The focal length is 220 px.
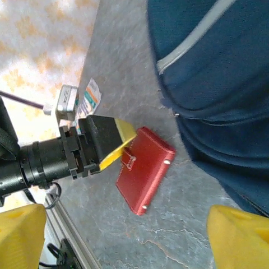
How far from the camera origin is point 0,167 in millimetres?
223

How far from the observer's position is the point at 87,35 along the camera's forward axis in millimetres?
664

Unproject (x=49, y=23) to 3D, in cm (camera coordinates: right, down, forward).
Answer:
(-23.7, -31.2, 59.9)

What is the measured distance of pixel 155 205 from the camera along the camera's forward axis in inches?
11.54

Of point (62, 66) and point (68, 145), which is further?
point (62, 66)

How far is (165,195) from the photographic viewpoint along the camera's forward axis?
28.3 centimetres

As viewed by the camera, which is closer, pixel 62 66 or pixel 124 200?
pixel 124 200

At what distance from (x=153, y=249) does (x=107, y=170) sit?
0.547ft

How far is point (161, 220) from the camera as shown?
28.1 cm

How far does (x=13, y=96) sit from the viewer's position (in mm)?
583

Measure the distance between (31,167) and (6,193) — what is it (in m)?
0.036

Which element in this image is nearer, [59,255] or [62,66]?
[59,255]

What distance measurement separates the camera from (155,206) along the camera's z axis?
0.961 ft

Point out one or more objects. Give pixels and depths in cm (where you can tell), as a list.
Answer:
- worktop [124,67]: 41.9 cm
- flat red leather wallet [143,177]: 29.7 cm
- blue bag [236,101]

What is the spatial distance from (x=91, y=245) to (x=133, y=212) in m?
0.147

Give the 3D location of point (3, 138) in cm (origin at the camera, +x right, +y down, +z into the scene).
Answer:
(-13.0, 0.4, 21.2)

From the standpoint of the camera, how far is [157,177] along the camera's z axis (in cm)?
28.3

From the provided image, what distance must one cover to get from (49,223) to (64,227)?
11.7 centimetres
